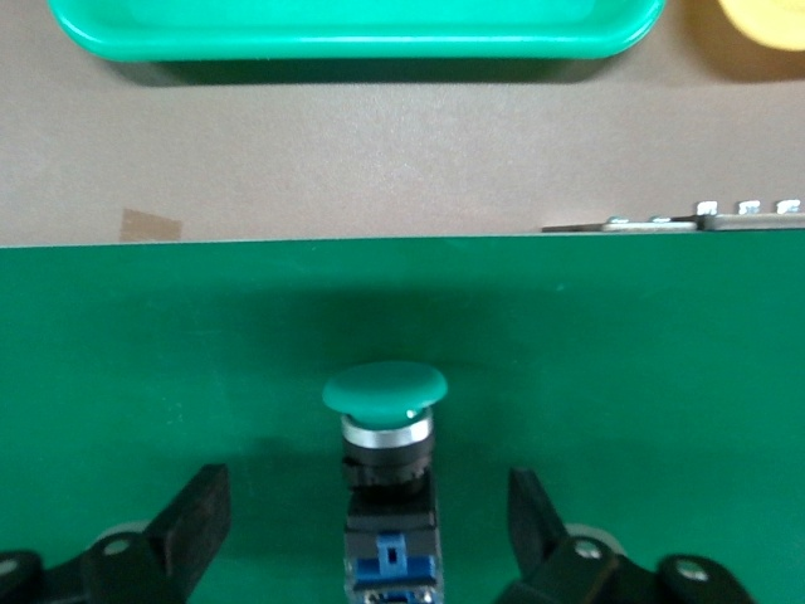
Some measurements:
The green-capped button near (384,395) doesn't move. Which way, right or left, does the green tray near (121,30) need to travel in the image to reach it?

right

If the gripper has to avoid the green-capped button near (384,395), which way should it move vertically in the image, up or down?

down

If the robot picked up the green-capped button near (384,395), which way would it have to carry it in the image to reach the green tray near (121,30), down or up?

up

